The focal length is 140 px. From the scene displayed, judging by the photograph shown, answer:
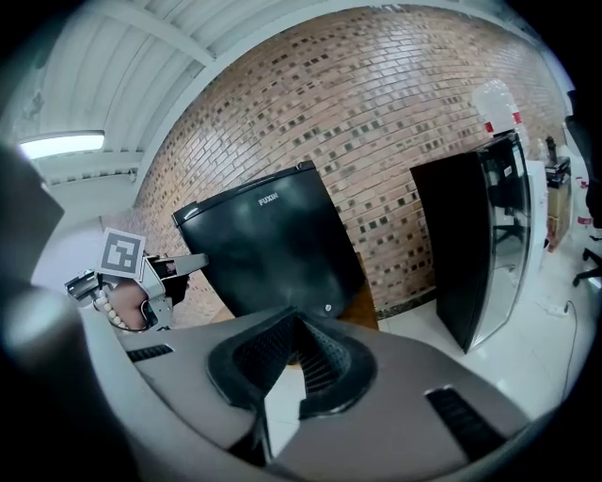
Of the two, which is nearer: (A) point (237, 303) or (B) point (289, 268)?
(A) point (237, 303)

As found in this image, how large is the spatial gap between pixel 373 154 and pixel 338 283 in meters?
0.755

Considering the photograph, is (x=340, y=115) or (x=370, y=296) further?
(x=340, y=115)

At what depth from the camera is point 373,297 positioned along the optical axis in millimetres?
977

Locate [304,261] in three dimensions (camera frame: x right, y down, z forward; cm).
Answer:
(1.8, 6.9, 36.9)

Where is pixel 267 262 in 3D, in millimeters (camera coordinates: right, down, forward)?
(-69, 63, 322)

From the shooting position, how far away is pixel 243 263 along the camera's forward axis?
0.297 m

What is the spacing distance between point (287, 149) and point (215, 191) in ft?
2.137

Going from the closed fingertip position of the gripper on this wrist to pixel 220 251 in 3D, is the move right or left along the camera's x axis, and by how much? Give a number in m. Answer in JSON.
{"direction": "left", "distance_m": 0.154}

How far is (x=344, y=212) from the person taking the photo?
2.789ft

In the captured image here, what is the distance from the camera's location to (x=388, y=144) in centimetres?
66.3

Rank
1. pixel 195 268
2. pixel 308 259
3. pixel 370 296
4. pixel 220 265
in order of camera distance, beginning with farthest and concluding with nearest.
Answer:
pixel 370 296 → pixel 308 259 → pixel 220 265 → pixel 195 268

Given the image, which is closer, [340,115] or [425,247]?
[340,115]

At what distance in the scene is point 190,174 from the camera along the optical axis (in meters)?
1.031

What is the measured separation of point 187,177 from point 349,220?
1.400 meters

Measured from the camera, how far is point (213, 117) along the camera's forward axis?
0.832m

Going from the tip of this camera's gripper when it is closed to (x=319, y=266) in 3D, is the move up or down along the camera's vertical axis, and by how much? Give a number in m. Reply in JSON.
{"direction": "down", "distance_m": 0.036}

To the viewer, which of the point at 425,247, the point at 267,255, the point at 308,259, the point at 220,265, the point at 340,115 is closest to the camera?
the point at 220,265

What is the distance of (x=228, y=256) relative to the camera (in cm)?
28.3

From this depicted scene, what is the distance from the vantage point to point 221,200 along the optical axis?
285mm

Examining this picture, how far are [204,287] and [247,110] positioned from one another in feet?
5.871

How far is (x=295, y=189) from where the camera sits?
37.9cm

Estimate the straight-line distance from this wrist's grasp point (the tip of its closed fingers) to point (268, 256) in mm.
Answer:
226

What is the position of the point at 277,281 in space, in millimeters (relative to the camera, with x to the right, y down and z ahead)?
(-48, 110, 328)

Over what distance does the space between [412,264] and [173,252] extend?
240.8 centimetres

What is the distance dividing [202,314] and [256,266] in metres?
2.183

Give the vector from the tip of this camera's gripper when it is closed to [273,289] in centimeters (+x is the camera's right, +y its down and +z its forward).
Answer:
(-5.0, 7.6, 21.5)
